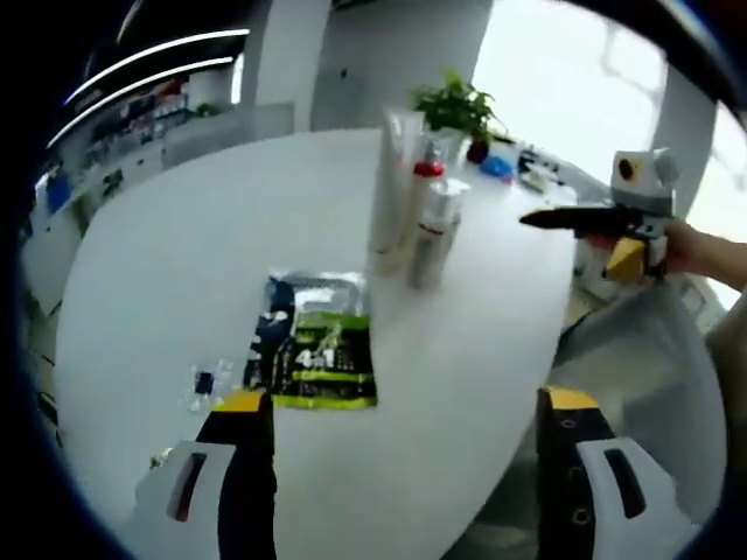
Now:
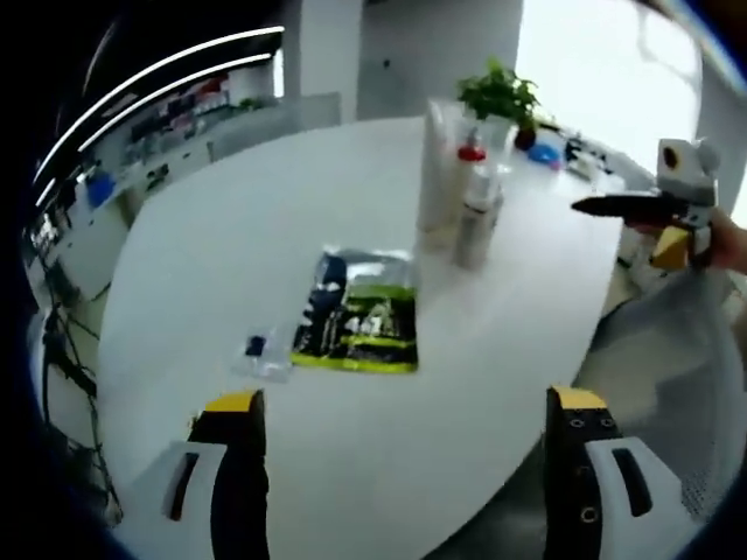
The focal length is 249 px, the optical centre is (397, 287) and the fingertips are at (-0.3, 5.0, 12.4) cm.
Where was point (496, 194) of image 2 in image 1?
[454, 213]
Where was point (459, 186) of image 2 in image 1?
[415, 204]
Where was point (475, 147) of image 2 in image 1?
[433, 162]
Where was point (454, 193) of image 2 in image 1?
[410, 211]
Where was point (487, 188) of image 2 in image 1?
[444, 207]
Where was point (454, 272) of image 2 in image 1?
[410, 297]
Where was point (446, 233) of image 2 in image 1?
[401, 255]
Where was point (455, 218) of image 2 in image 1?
[410, 239]
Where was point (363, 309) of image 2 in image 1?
[314, 340]
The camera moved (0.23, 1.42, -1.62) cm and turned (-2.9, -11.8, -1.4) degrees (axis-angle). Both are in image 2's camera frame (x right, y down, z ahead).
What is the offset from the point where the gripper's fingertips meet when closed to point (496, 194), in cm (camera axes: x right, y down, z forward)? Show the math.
In image 1: (454, 213)
Lens distortion: too large to triangulate
Estimated depth ~ 23.7 cm
Right of the camera ~ 10.6 cm
Down from the camera ~ -9.9 cm
Offset = (right, down, depth) - fingertips = (10.6, -9.9, 23.7) - (-0.3, 5.0, 12.4) = (10.9, -14.9, 11.3) cm
Between the fingers? no
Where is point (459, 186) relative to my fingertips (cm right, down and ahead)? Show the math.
In image 1: (415, 204)
Lens distortion: too large to triangulate
Estimated depth ~ 26.4 cm
Right of the camera ~ 7.1 cm
Down from the camera ~ -11.7 cm
Offset = (right, down, depth) - fingertips = (7.1, -11.7, 26.4) - (-0.3, 5.0, 12.4) = (7.4, -16.7, 14.0) cm
Between the fingers? no
